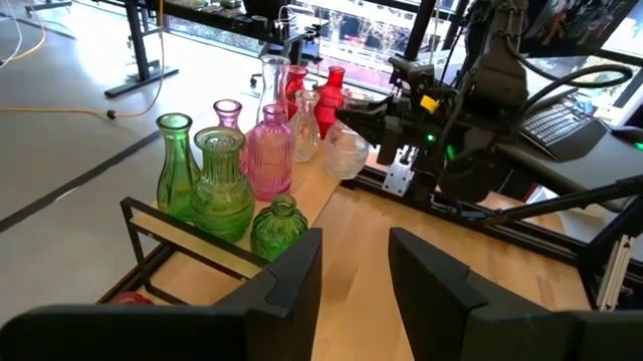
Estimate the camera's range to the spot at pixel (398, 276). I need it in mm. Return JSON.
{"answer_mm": 94}
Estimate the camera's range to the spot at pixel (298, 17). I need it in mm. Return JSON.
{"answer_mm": 2158}
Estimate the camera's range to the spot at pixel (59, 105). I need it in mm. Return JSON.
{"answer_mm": 2361}
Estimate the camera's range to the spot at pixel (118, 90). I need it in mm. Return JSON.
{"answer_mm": 2636}
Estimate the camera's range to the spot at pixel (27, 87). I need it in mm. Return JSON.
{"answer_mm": 2481}
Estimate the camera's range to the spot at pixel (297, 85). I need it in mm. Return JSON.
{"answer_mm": 587}
